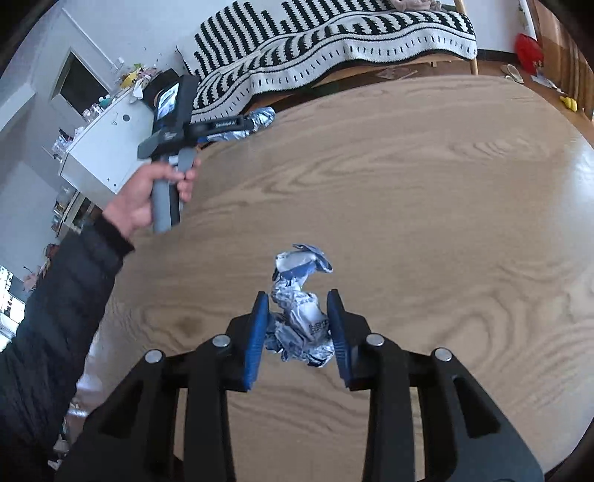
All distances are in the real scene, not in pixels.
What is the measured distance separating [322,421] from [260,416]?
5.2 centimetres

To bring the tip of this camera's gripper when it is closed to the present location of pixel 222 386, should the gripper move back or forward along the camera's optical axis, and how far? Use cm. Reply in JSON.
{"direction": "back", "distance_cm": 7.2}

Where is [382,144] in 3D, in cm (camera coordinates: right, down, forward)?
(9.4, -11.0, 22.5)

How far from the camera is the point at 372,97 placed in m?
0.282

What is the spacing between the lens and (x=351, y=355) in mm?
71

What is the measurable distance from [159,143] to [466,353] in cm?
34.5

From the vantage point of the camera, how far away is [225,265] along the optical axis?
0.237 m

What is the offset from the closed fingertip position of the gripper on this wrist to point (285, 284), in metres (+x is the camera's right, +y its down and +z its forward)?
(-0.008, -0.014, -0.009)

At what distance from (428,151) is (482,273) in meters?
0.135

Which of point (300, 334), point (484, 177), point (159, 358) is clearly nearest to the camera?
point (159, 358)

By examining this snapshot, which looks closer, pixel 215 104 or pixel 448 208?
pixel 448 208

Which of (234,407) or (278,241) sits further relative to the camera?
(278,241)

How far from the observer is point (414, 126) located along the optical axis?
21.7 centimetres

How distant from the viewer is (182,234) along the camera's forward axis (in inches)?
12.29

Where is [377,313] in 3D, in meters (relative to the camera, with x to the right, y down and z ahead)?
(0.055, 0.049, 0.147)

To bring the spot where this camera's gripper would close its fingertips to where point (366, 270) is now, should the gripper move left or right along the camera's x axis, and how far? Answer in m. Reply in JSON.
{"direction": "right", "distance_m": 0.051}

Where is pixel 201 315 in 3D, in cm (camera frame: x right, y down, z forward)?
(-10.3, 7.7, 21.7)

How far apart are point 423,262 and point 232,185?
10.39 inches

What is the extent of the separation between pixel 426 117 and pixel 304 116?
0.191 meters

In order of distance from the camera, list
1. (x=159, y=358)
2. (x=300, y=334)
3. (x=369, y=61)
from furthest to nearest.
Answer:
(x=369, y=61), (x=300, y=334), (x=159, y=358)

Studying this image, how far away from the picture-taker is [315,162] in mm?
256

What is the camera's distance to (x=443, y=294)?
131 millimetres

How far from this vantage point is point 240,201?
0.924 feet

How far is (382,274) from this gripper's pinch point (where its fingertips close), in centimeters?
7.0

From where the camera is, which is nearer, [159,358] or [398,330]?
[159,358]

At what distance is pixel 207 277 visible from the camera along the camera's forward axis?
240 mm

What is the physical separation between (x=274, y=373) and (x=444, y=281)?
0.475ft
